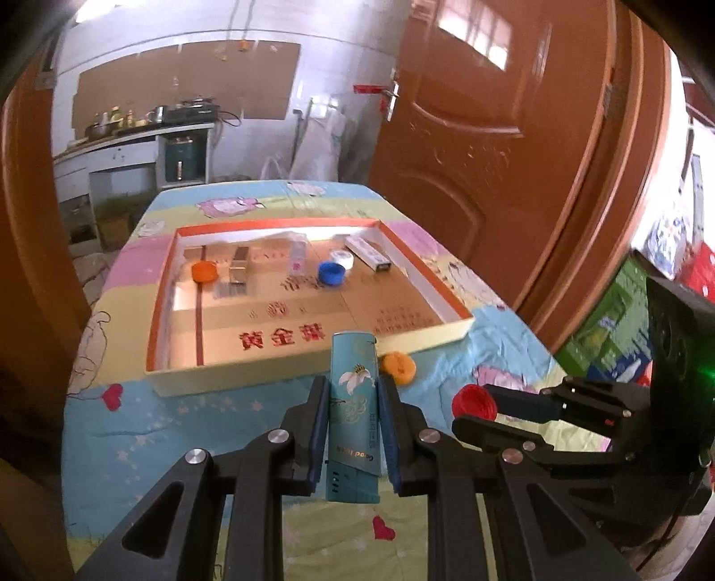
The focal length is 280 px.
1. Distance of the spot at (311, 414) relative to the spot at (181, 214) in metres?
0.465
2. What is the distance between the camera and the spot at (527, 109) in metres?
0.425
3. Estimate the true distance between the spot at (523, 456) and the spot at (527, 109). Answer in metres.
0.743
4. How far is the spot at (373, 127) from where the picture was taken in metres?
1.397
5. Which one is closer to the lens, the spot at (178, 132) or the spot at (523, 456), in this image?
spot at (523, 456)
